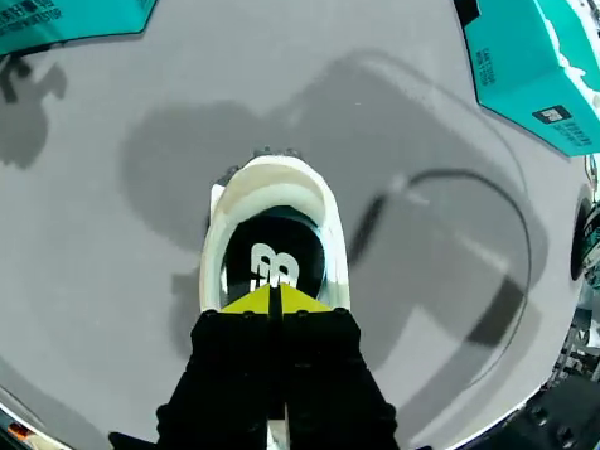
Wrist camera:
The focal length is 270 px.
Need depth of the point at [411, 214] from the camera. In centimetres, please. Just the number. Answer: 24.9
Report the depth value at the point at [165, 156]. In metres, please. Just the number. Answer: 0.201
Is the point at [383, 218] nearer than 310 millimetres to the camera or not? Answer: yep
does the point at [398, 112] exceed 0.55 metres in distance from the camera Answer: nope
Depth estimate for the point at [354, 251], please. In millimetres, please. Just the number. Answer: 240
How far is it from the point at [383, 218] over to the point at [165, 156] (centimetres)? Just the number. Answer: 20.3
